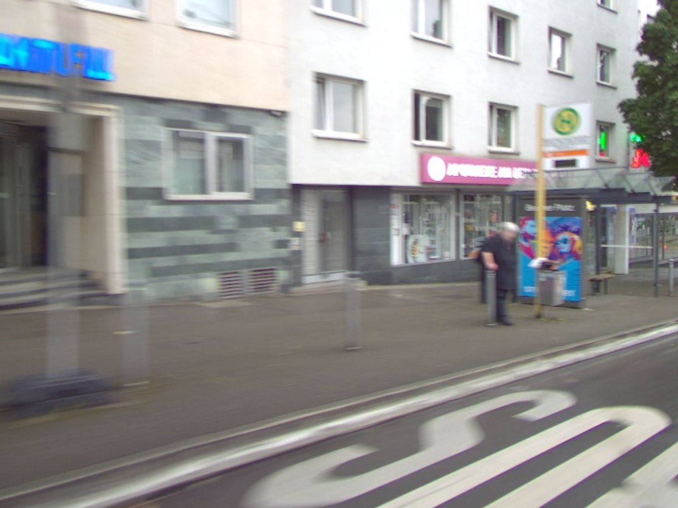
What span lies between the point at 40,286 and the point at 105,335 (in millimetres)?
2718

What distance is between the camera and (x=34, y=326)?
7.75 metres

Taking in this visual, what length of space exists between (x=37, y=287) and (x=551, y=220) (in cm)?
967

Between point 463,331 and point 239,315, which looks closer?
point 463,331

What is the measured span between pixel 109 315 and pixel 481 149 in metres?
12.1

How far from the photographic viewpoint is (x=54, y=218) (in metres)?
11.3

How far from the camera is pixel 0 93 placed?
852 centimetres

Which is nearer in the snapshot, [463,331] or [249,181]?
[463,331]

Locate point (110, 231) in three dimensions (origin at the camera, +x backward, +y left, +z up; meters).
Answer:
(-10.10, 3.99, 0.38)

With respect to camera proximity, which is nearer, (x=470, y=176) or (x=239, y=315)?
(x=239, y=315)

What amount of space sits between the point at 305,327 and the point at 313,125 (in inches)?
234

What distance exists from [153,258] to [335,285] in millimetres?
4729

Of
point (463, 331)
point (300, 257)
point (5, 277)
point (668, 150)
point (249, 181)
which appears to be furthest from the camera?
point (668, 150)

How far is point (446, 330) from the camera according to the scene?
866 centimetres

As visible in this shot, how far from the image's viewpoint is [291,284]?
513 inches

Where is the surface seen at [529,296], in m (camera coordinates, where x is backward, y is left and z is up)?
(-12.91, -3.84, -0.83)

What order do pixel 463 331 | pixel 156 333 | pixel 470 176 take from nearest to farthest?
pixel 156 333 → pixel 463 331 → pixel 470 176

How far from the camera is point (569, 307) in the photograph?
446 inches

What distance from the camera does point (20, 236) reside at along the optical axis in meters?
11.1

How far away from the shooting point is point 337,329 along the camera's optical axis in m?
8.46

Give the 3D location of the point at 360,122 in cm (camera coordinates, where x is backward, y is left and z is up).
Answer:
(-1448, -49, 304)

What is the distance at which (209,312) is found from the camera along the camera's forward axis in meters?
9.83

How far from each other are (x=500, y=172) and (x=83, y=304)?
12562 mm
